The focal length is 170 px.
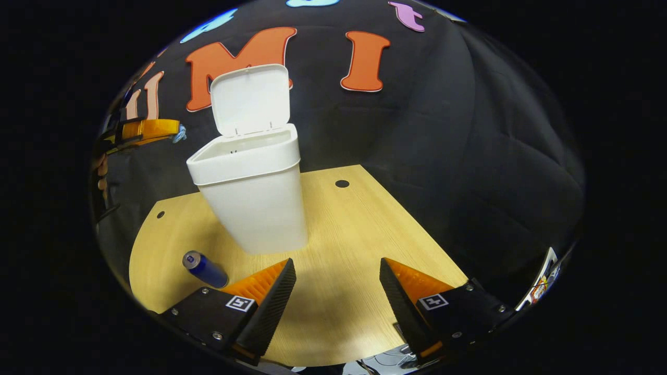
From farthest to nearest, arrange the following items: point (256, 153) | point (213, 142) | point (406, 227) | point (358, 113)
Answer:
point (358, 113)
point (406, 227)
point (213, 142)
point (256, 153)

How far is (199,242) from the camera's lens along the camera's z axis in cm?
34.4

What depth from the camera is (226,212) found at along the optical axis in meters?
0.247

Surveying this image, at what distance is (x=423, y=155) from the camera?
0.620 metres

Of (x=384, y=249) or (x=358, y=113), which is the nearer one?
(x=384, y=249)

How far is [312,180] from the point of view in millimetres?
642

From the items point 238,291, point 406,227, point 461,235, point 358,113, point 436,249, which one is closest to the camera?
point 238,291

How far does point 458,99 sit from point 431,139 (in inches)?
9.30

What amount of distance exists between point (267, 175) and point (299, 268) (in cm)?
23.3

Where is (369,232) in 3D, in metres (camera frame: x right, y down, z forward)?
(0.089, 0.117, 0.413)

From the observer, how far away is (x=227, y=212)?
0.247 meters

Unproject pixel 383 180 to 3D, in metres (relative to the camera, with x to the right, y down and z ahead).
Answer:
(0.240, -0.065, 0.790)

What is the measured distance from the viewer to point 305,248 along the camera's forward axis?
1.216ft

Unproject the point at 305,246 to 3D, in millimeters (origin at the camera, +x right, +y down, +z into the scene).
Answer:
(-69, 147, 375)

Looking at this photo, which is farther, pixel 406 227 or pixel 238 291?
pixel 406 227

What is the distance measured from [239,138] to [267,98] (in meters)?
0.126

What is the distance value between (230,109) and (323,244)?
1.399 ft

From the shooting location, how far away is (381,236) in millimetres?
397

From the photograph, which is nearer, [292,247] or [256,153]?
[256,153]

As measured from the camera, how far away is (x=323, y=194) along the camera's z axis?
1.853ft

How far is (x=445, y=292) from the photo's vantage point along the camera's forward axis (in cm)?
6.4

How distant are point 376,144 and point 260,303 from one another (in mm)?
702

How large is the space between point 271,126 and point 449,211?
0.827m
